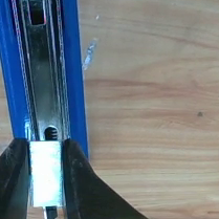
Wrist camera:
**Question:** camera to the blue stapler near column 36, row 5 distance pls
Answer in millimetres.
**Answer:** 128 mm, roughly.

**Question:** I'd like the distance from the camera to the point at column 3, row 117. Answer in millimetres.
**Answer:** 195 mm or so.

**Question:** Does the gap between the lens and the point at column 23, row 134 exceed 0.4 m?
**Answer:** No

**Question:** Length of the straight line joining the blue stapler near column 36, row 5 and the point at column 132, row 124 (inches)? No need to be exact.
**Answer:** Looks like 4 in.

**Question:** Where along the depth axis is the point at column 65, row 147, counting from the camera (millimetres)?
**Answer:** Approximately 134 mm.

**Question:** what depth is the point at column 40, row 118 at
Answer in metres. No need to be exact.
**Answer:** It's 0.15 m away.

